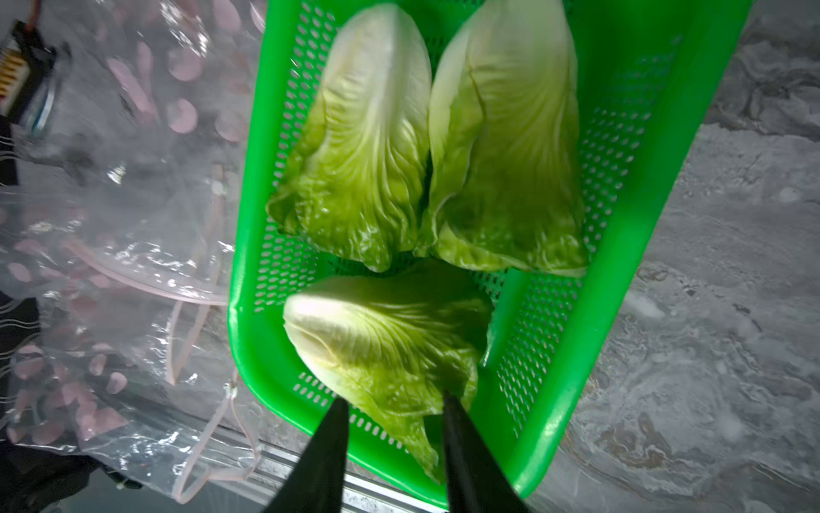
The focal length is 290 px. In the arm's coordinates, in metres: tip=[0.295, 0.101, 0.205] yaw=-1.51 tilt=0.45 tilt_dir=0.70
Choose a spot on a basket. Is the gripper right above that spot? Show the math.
Basket: pixel (670, 36)
Going straight down, the gripper lands at: (442, 315)
Error right in the image: about 0.117 m
Error up in the image: about 0.151 m
Image right, in the arm's axes = (cos(yaw), sin(yaw)) = (cos(-1.51), sin(-1.51)) = (0.061, -0.998)
Image up, in the arm's axes = (-sin(yaw), cos(yaw)) = (0.998, 0.061)
Move = error right * image right + error up * image up = 0.117 * (0.061, -0.998) + 0.151 * (0.998, 0.061) = (0.158, -0.108) m
Goal = tip + move = (0.295, 0.101) + (0.158, -0.108) = (0.453, -0.007) m
Length of the move = sqrt(0.158^2 + (-0.108)^2) = 0.191 m
Lined up (within 0.02 m)? 0.191 >= 0.02, so no
